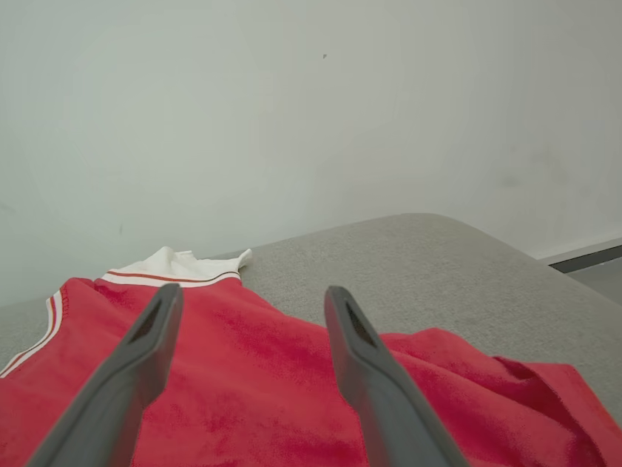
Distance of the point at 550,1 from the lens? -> ~64.1 centimetres.
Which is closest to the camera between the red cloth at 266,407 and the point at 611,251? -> The red cloth at 266,407.
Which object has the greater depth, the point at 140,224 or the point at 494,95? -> The point at 494,95.
